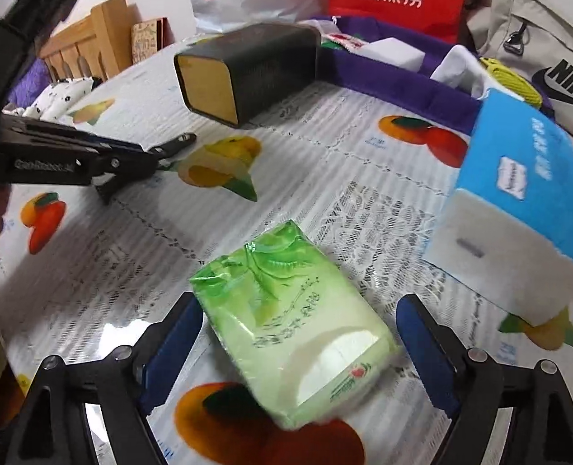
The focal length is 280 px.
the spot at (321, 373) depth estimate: 3.3 in.
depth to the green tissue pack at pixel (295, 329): 3.7 in.
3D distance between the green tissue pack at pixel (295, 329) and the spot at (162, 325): 1.8 in.
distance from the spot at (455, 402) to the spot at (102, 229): 8.1 in.
